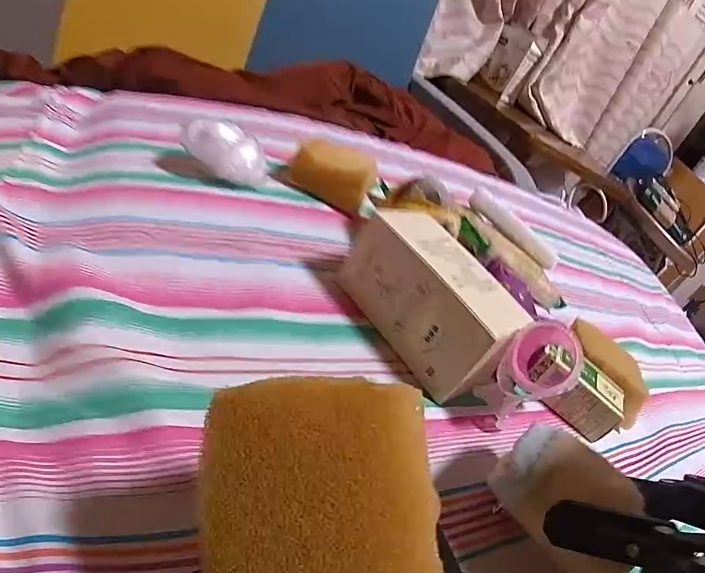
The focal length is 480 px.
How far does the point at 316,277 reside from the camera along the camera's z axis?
27.3 centimetres

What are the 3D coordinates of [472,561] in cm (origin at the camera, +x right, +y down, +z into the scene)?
(5.3, 11.1, 17.0)

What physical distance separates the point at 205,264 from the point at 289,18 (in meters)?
0.823

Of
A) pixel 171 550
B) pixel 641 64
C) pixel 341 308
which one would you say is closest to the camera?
pixel 171 550

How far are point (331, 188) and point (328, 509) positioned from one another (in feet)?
0.926

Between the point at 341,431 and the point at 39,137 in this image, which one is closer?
the point at 341,431

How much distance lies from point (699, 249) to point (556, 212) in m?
1.472

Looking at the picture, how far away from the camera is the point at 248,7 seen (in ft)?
2.657

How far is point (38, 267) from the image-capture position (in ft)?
0.614

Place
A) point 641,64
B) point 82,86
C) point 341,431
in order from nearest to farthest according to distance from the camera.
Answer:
point 341,431, point 82,86, point 641,64

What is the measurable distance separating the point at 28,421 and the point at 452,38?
1345 millimetres

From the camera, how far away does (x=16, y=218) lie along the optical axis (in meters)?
0.208

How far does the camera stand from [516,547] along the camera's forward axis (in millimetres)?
184

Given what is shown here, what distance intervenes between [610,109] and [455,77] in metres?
0.644

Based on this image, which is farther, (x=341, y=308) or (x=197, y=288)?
(x=341, y=308)

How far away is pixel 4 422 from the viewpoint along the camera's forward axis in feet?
0.444

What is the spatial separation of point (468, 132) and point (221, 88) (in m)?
0.562

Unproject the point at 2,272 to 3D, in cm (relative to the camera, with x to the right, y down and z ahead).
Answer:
(-16.2, -1.7, 18.1)

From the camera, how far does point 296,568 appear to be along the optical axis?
0.076m

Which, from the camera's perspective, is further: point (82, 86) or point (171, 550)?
point (82, 86)

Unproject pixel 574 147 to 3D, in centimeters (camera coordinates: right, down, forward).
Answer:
(66.0, -45.5, 129.9)

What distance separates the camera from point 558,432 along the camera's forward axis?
0.605ft

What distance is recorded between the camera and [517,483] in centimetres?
17.6
